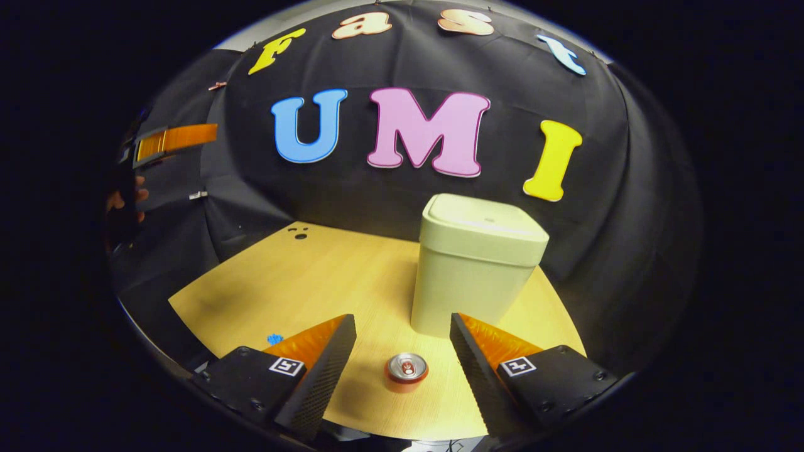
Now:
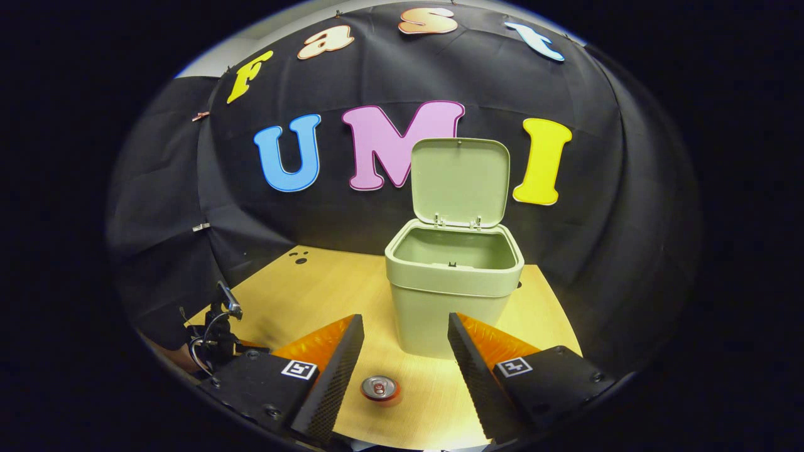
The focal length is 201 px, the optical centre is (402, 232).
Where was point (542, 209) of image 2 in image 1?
[546, 205]
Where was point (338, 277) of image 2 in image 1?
[341, 254]
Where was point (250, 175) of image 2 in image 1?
[260, 145]
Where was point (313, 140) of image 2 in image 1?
[335, 114]
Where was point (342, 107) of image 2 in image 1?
[371, 86]
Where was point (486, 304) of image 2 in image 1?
[515, 273]
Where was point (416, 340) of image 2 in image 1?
[434, 318]
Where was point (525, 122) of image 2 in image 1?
[542, 123]
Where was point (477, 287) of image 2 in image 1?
[510, 254]
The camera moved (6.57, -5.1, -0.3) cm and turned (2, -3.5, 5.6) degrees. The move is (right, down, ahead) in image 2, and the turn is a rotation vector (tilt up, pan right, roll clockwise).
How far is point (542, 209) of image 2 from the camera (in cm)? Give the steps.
Same point in image 1: (546, 205)
Lens distortion: too large to triangulate
Estimated depth ≈ 50.2 cm
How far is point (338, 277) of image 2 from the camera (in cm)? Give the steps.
Same point in image 1: (341, 254)
Lens distortion: too large to triangulate
Estimated depth ≈ 66.5 cm
